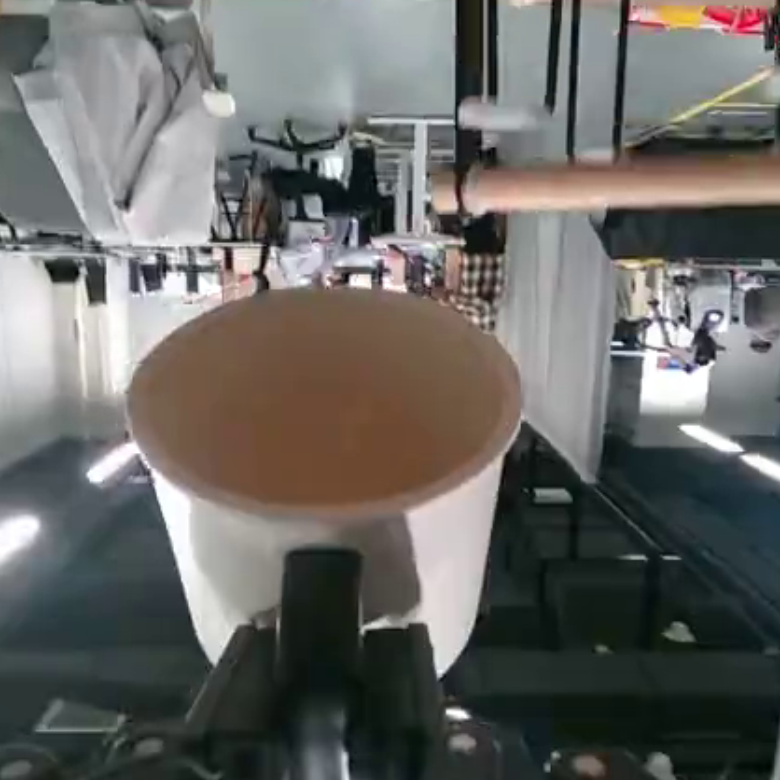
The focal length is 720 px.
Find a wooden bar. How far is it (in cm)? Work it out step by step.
Location: (708, 180)
Opposite edges: (715, 156), (716, 206)
Size in the image = sqrt((716 - 715)^2 + (206 - 156)^2) = 50 px
Physical size ≈ 1.4 cm
Depth = focal length * physical size / size in the image = 720 * 1.4 / 50 = 20.2 cm
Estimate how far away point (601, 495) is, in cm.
634.2
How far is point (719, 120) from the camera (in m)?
4.322
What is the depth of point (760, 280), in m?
5.848
